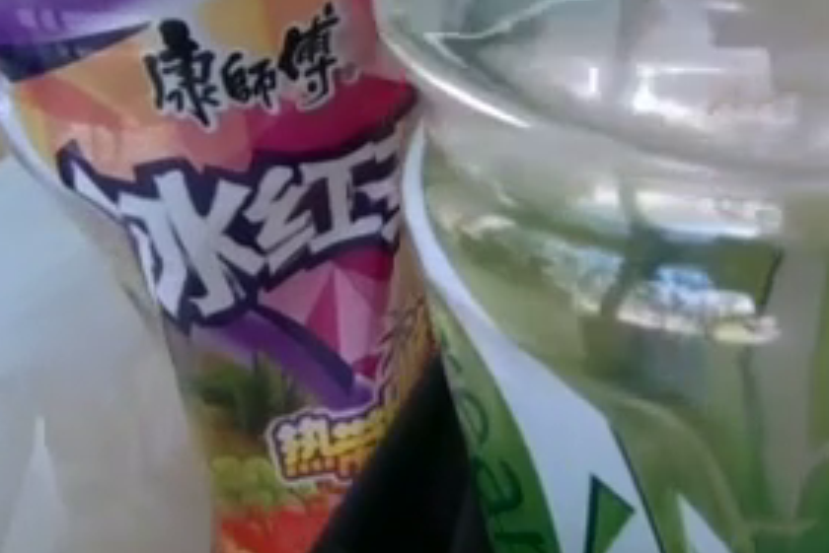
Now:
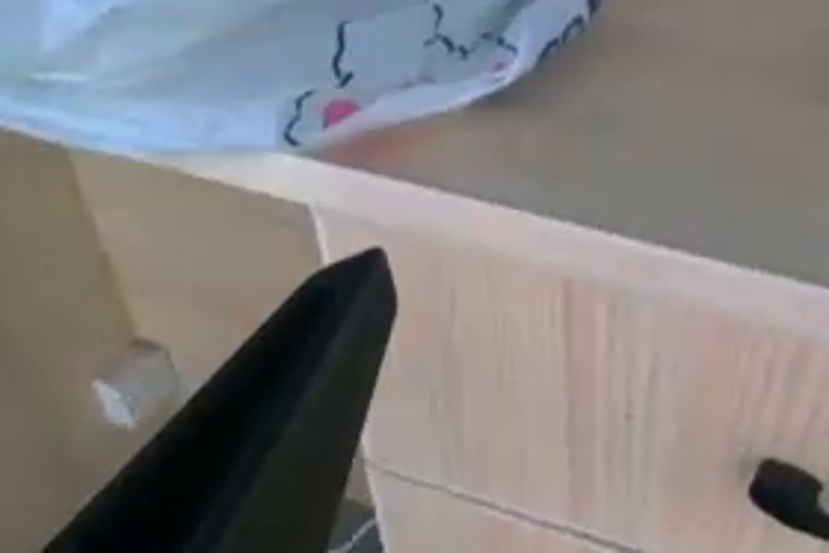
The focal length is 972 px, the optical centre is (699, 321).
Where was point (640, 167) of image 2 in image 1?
out of view
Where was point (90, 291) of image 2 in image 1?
hidden
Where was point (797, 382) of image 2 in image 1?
out of view
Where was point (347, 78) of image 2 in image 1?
out of view
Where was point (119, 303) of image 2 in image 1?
hidden
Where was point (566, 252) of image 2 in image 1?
out of view
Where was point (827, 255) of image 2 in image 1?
out of view
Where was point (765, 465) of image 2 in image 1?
out of view
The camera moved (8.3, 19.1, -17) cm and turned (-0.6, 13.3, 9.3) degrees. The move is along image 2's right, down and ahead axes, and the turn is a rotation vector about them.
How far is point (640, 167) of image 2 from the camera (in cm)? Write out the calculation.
Match in image 1: out of view, so can't triangulate
Estimated depth ≈ 31.8 cm
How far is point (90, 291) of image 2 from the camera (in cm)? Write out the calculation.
Match in image 1: hidden, so can't triangulate
Estimated depth ≈ 115.4 cm
